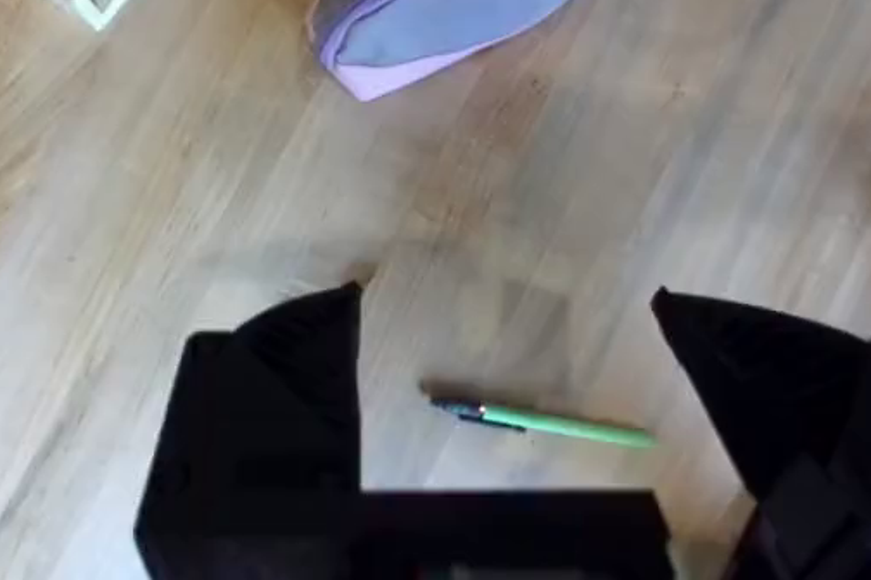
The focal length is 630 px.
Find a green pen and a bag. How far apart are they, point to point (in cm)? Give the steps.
Green pen: at (477, 413), depth ≈ 40.0 cm
Bag: at (400, 21), depth ≈ 36.2 cm
Offset across the image ≈ 24.0 cm
Depth offset = 40.0 - 36.2 = 3.8 cm
Straight-line distance = √(offset across the image² + depth offset²) = √(24.0² + 3.8²) = 24.3 cm
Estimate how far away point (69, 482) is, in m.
0.40
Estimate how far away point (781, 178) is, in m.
0.42
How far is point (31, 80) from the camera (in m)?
0.42
